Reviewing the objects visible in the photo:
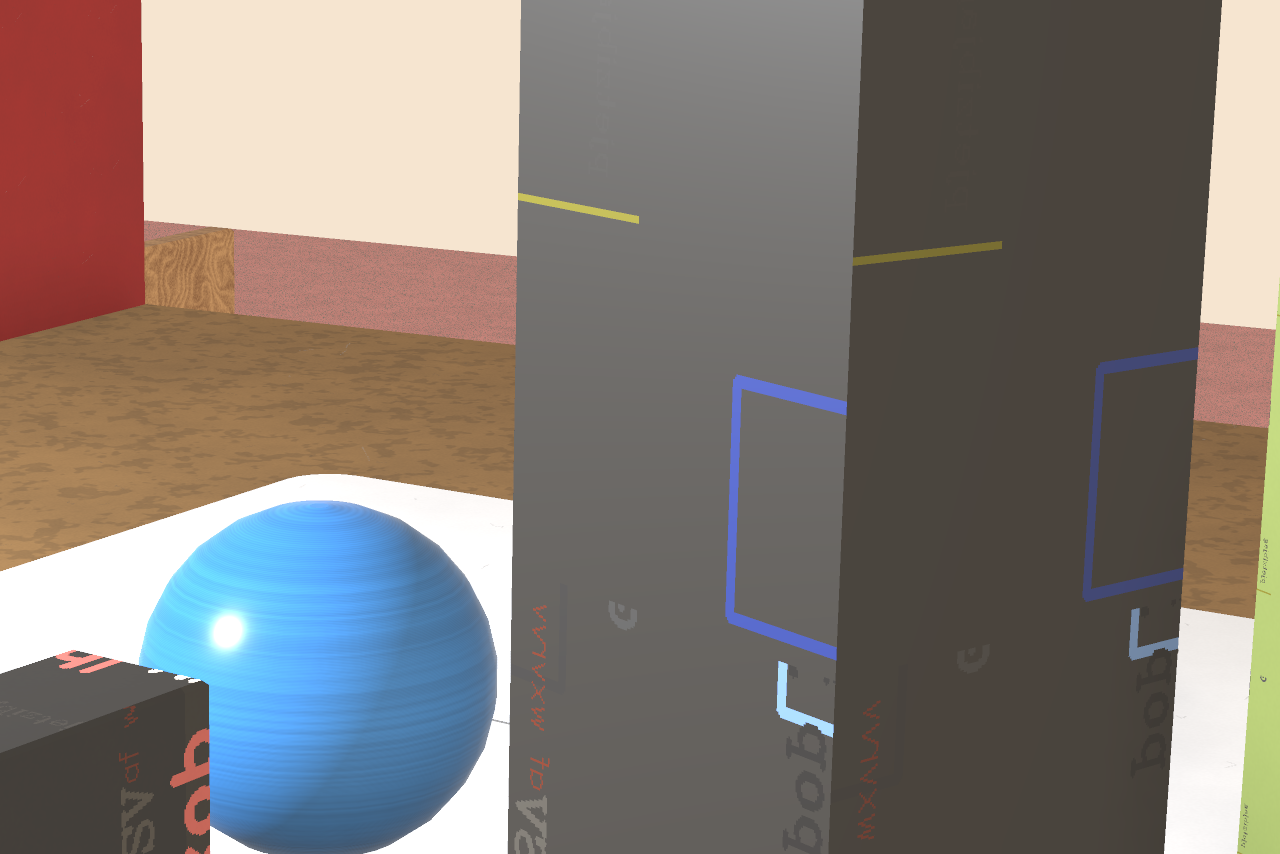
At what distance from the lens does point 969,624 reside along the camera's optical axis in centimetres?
37.2

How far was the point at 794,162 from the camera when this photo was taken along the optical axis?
1.154ft

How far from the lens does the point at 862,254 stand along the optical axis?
347mm

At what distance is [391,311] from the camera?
495.0cm

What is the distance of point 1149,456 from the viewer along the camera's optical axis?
1.277ft

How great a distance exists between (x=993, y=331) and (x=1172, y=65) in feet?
0.151

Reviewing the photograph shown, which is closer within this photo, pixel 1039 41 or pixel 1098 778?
pixel 1039 41

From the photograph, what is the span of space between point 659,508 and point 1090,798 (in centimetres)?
7.4

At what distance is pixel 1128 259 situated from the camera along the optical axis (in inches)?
14.92

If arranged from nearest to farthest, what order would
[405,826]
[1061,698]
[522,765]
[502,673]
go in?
1. [1061,698]
2. [522,765]
3. [405,826]
4. [502,673]

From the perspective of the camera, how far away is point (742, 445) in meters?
0.365

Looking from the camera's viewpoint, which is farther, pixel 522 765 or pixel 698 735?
pixel 522 765

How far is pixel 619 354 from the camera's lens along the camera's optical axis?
0.383 metres

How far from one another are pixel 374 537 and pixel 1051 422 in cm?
19.8

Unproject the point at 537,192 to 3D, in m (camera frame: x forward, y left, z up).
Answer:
(0.392, 0.014, 0.033)

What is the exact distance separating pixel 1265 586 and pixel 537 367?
215 mm

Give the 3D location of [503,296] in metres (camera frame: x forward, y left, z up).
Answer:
(5.130, 0.247, 0.237)
